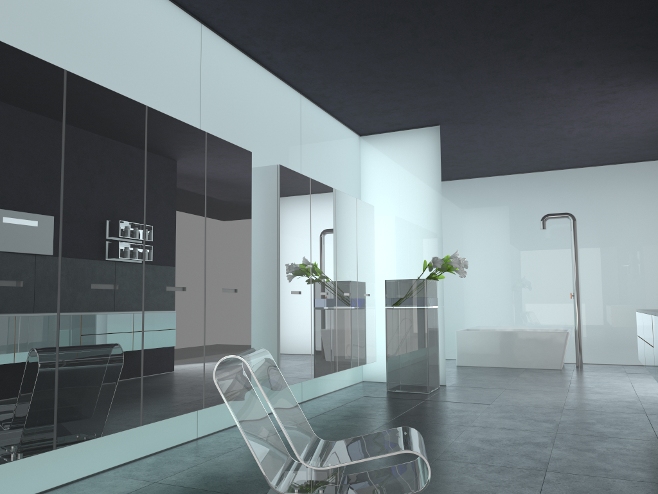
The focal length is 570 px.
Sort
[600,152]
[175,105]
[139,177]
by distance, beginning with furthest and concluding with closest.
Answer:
[600,152]
[175,105]
[139,177]

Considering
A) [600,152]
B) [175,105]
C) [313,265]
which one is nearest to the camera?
[175,105]

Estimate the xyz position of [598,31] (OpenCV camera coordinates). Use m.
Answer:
(2.62, -2.21, 5.54)

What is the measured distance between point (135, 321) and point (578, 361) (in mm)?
8688

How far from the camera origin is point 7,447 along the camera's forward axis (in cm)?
296

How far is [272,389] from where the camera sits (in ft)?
11.5

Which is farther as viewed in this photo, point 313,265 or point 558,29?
point 313,265

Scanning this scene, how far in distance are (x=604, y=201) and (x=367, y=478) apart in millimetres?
9119

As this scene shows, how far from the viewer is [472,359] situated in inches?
415

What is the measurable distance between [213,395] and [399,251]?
4.56 m

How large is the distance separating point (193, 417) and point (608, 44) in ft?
17.9

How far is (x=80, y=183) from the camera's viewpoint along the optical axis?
3456mm

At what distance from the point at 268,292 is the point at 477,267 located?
281 inches

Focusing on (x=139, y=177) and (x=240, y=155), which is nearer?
(x=139, y=177)

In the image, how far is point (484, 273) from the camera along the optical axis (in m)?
11.7

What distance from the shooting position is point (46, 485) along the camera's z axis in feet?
11.9

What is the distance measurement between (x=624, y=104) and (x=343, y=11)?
4.54 m

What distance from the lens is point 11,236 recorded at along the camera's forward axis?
3034 mm

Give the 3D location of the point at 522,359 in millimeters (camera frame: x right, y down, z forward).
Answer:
(3448, 1792, 10174)

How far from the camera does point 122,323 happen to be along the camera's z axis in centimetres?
372

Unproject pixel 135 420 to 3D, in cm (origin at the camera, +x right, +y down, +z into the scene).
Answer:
(-129, 107, 379)

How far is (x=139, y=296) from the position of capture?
387 cm

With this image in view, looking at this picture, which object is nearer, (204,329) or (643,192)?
(204,329)
